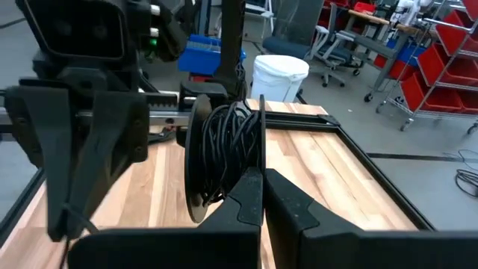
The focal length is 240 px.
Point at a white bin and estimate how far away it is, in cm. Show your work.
Position in the image: (281, 70)
Edges: (253, 75), (302, 80)
Size in the image = √((302 - 253)² + (80 - 75)²) = 49 px
Physical size ≈ 38.1 cm
Depth = focal length × physical size / size in the image = 240 × 38.1 / 49 = 186.6 cm
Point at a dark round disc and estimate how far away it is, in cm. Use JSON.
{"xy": [202, 110], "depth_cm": 13.0}
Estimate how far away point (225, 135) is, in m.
0.120
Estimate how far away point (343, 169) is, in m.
0.623
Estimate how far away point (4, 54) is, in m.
2.336
